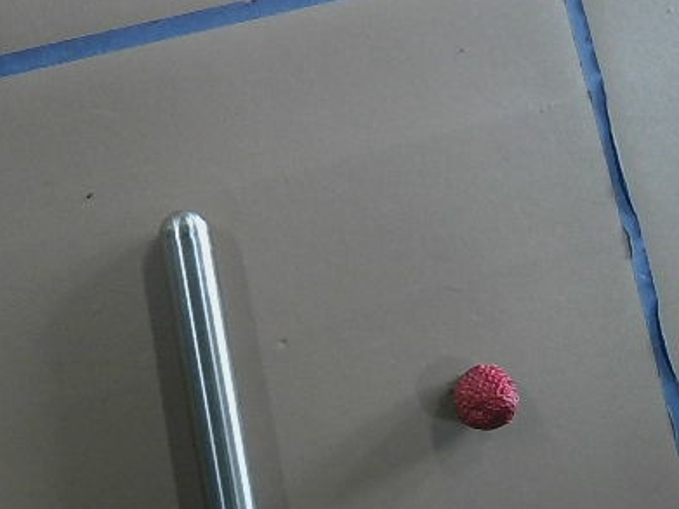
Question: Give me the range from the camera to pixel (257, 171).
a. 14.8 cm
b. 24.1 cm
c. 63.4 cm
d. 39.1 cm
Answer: d.

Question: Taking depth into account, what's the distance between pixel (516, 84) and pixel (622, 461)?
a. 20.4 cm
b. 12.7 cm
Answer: a.

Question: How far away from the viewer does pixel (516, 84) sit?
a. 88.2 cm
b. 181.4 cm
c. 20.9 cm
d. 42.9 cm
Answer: d.

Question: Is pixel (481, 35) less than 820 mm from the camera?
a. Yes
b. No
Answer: a.

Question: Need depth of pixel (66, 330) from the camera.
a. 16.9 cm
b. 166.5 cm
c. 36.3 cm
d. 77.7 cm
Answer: c.

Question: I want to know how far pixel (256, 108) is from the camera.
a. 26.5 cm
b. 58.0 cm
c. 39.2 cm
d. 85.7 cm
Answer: c.

